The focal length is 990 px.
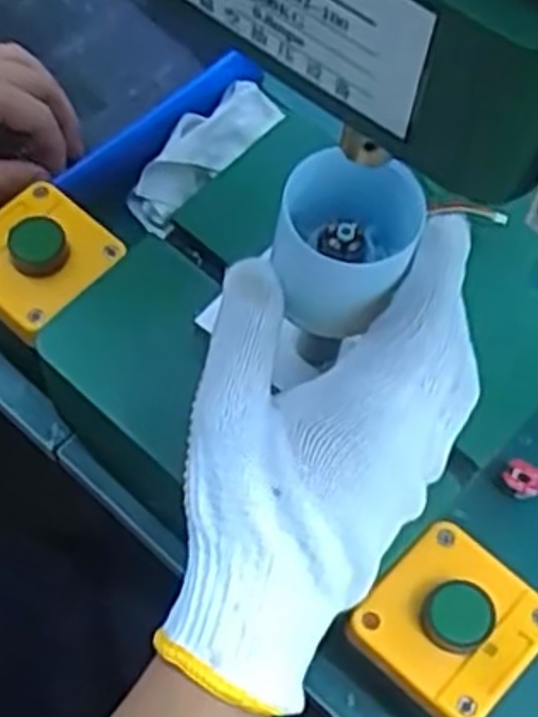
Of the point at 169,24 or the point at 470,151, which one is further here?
the point at 169,24

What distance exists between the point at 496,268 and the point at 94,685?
12.70 inches

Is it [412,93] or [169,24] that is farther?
[169,24]

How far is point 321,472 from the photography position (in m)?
0.359

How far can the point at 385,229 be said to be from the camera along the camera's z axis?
1.300ft

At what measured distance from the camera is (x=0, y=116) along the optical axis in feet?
1.689

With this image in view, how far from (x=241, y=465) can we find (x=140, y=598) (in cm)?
27.9

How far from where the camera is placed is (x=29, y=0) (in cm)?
63.4

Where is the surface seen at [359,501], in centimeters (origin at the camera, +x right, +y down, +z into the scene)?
(3.3, 5.3, 36.6)

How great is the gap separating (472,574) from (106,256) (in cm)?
23.1

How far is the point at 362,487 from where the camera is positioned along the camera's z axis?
365mm

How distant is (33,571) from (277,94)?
0.331 meters

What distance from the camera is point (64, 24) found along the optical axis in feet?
2.048

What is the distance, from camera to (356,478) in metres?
0.362

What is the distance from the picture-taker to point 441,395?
395 millimetres

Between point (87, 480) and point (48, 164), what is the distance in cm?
17.7

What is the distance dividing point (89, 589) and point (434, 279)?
33.9 cm

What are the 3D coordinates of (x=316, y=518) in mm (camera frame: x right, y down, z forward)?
(17, 59, 361)

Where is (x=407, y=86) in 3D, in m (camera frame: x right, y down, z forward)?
(0.026, -0.052, 0.199)

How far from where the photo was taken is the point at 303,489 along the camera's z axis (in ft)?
1.178
